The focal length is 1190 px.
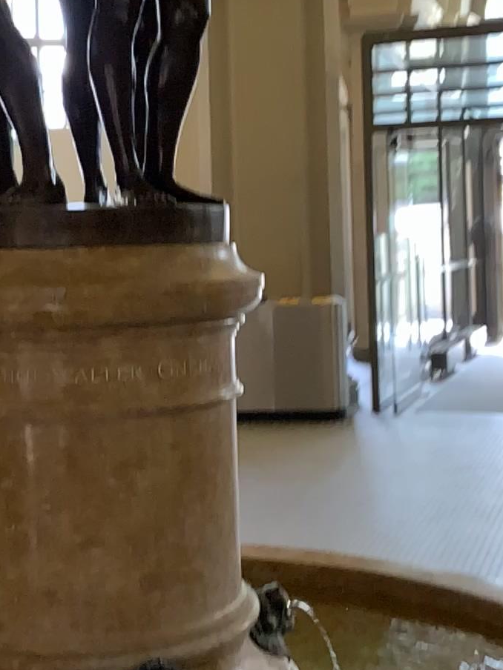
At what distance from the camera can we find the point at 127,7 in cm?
159

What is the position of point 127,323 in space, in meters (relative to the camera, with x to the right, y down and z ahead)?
(-0.17, -0.02, 1.59)

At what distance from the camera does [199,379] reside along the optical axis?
1.68 m

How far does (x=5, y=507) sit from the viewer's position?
1616mm

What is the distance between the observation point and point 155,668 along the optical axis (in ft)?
5.31

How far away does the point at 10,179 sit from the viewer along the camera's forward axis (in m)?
1.70

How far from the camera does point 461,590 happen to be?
7.81 ft

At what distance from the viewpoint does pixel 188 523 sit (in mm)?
1674

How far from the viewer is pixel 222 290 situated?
1660mm

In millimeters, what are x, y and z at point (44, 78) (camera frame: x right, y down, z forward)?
(-309, -381, 1740)

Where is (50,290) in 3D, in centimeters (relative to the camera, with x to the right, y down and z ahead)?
(-26, -6, 154)

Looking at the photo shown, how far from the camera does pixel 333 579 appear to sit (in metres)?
2.43
